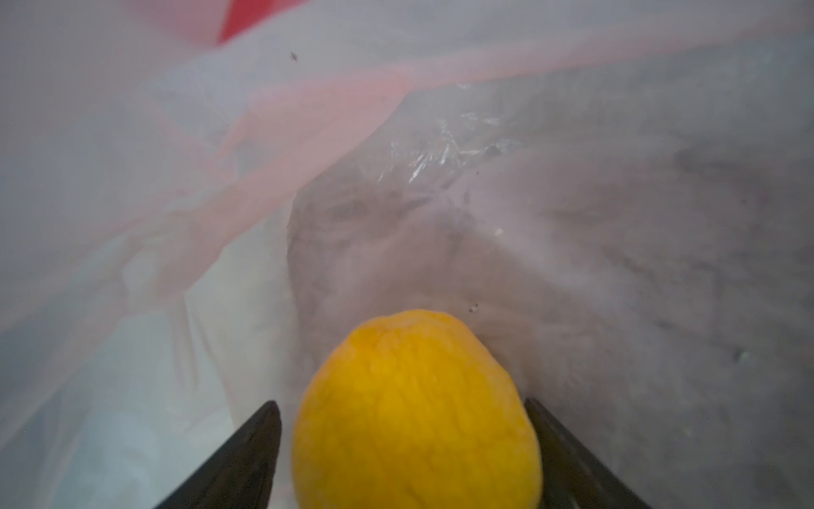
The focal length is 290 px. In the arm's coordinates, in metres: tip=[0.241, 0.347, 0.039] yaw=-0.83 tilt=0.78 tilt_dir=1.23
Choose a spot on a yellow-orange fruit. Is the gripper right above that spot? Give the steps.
Yellow-orange fruit: at (413, 423)
Spot straight below the gripper: (397, 414)
Error right in the image: about 0.016 m
Error up in the image: about 0.007 m (measured parallel to the ground, though from here the point appears below the landing spot)
Image right, in the arm's axes = (cos(yaw), sin(yaw)) = (cos(-0.83), sin(-0.83)) = (0.675, -0.738)
Image up, in the arm's axes = (-sin(yaw), cos(yaw)) = (0.738, 0.675)
Move = error right * image right + error up * image up = 0.016 * (0.675, -0.738) + 0.007 * (0.738, 0.675) = (0.016, -0.007) m
Target = tip + move = (0.241, 0.347) + (0.016, -0.007) = (0.257, 0.340) m
Distance to move = sqrt(0.016^2 + (-0.007)^2) = 0.017 m
Lined up (within 0.02 m)? 0.017 < 0.02, so yes
